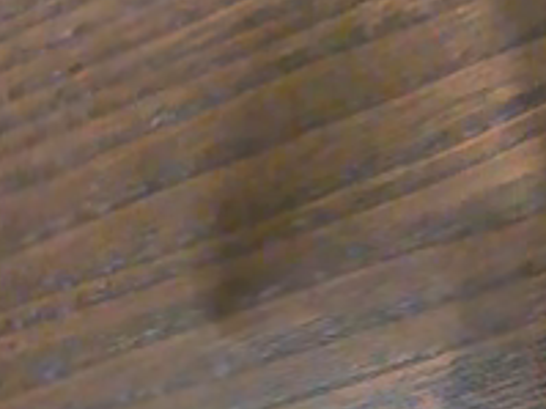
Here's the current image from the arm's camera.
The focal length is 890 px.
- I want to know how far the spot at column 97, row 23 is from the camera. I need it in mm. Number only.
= 118
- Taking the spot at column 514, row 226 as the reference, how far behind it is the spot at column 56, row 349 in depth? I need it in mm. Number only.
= 23
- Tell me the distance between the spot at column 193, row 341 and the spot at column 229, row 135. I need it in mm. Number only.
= 28
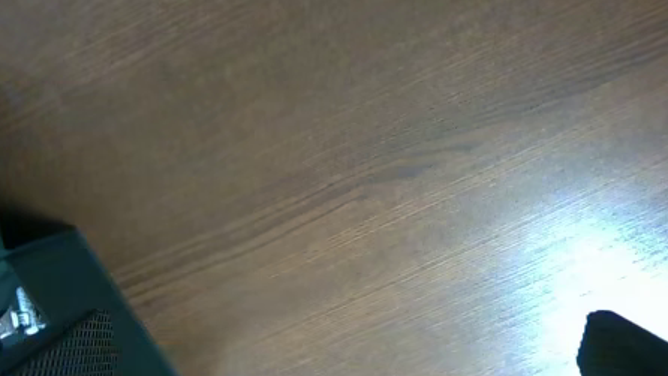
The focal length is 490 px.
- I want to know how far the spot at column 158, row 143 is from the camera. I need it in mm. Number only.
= 388
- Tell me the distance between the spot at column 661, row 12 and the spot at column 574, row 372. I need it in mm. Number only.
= 300
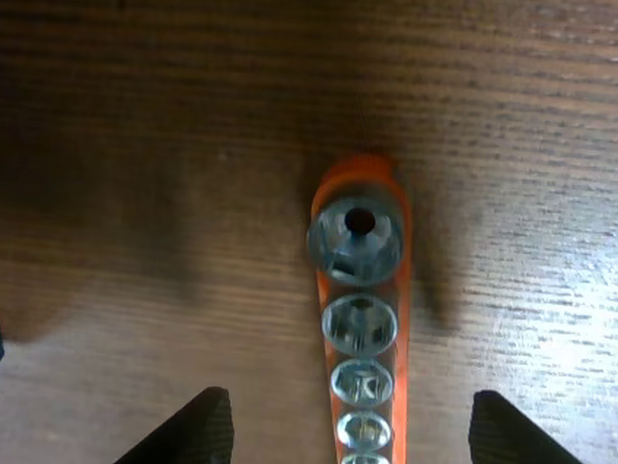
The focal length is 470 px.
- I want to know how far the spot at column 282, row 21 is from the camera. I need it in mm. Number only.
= 83
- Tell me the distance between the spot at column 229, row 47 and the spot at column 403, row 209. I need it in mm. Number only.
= 43
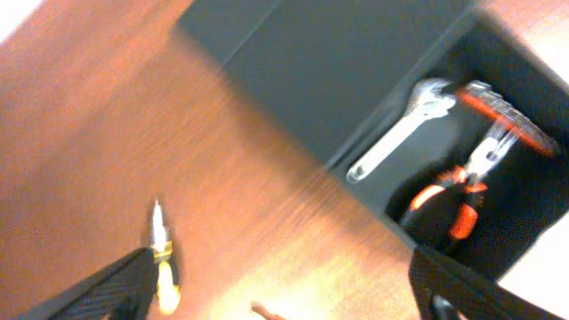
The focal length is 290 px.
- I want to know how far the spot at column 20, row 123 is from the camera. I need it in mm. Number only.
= 359
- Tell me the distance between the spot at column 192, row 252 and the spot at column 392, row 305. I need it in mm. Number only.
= 253
